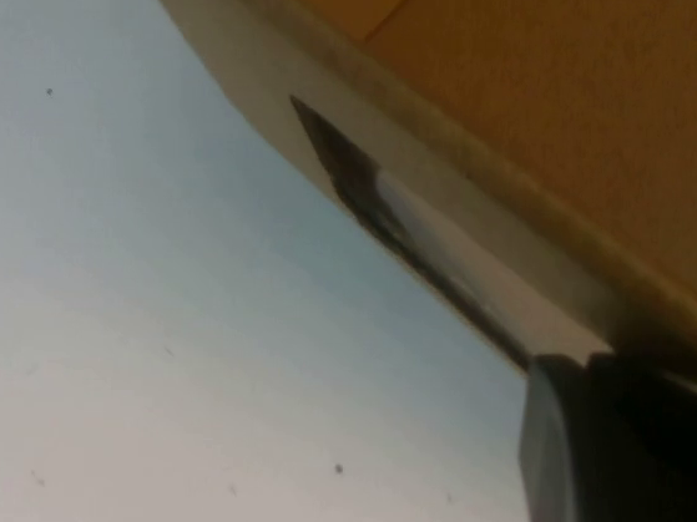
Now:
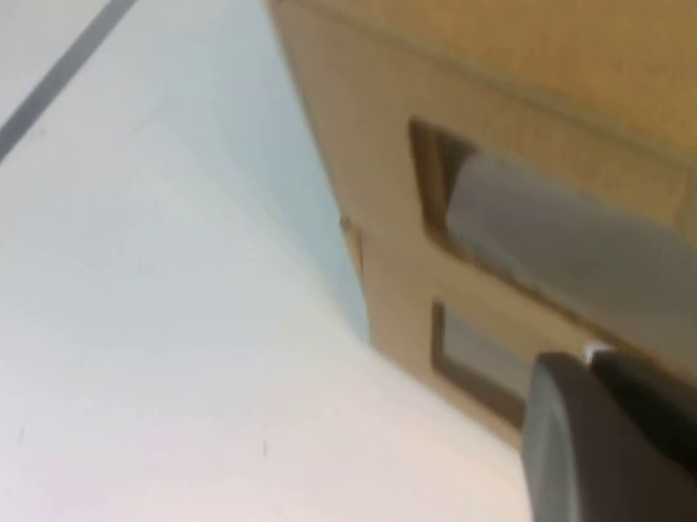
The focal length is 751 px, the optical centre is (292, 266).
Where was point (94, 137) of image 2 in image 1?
out of view
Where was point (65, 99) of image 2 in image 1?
out of view
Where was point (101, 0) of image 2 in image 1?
out of view
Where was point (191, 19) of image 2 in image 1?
out of view
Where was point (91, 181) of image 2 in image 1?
out of view
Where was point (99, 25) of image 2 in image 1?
out of view
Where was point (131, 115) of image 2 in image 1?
out of view
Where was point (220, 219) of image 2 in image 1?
out of view
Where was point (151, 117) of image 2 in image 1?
out of view
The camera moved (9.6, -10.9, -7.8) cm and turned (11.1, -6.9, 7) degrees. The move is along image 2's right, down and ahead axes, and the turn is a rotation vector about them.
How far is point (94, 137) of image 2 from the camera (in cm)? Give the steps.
Match in image 1: out of view, so can't triangulate
Estimated depth: about 66.1 cm
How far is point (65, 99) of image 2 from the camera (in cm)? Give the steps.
Match in image 1: out of view, so can't triangulate
Estimated depth: about 69.8 cm
